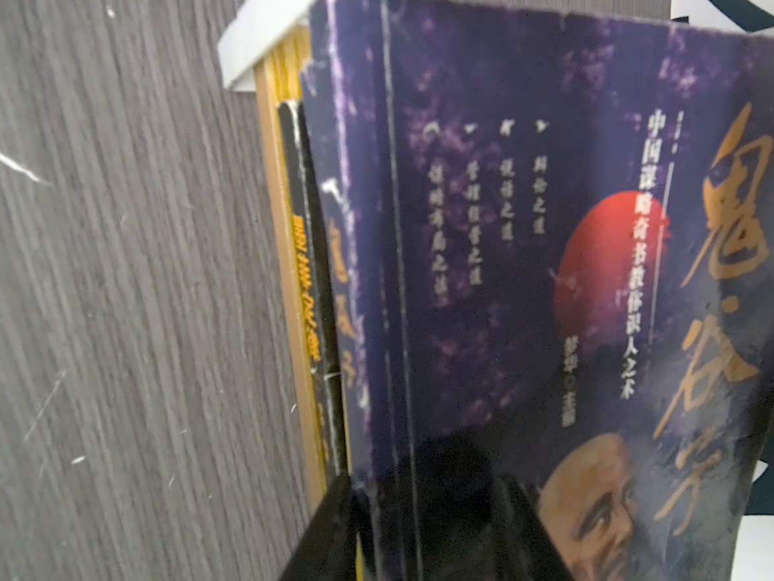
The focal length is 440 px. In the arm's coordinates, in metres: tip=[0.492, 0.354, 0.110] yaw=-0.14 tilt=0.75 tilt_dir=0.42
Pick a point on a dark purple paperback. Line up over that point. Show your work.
Dark purple paperback: pixel (550, 290)
Spot straight below the gripper: (298, 370)
Gap right in the picture ≈ 0.011 m
Gap up in the picture ≈ 0.044 m
Picture right, in the arm's axes = (cos(yaw), sin(yaw)) = (cos(-0.14), sin(-0.14)) = (0.990, -0.140)
Picture up, in the arm's axes = (-sin(yaw), cos(yaw)) = (0.140, 0.990)
Move = gap right × picture right + gap up × picture up = 0.011 × (0.990, -0.140) + 0.044 × (0.140, 0.990) = (0.017, 0.042) m
Goal = tip + move = (0.492, 0.354) + (0.017, 0.042) = (0.509, 0.396) m
Length of the move = √(0.017² + 0.042²) = 0.045 m
Lined up already (within 0.02 m)? 0.045 ≥ 0.02, so no
